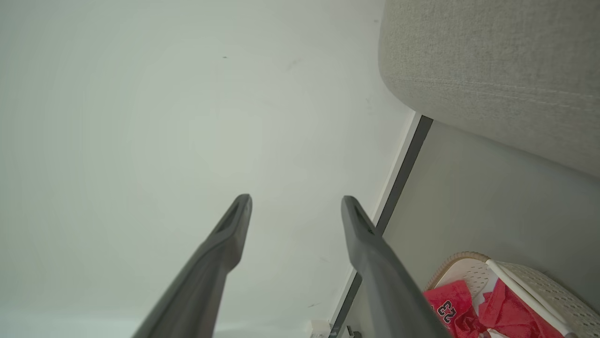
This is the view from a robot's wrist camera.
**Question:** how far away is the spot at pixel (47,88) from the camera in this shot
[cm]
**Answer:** I'd estimate 50.4 cm.

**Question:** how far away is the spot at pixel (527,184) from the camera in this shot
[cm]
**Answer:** I'd estimate 41.3 cm.

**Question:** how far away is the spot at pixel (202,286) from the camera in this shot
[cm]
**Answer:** I'd estimate 6.8 cm.

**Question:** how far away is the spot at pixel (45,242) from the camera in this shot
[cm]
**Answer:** I'd estimate 68.7 cm.

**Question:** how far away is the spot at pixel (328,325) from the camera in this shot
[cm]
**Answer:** I'd estimate 105.5 cm.

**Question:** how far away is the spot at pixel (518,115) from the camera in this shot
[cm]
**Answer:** I'd estimate 17.0 cm.

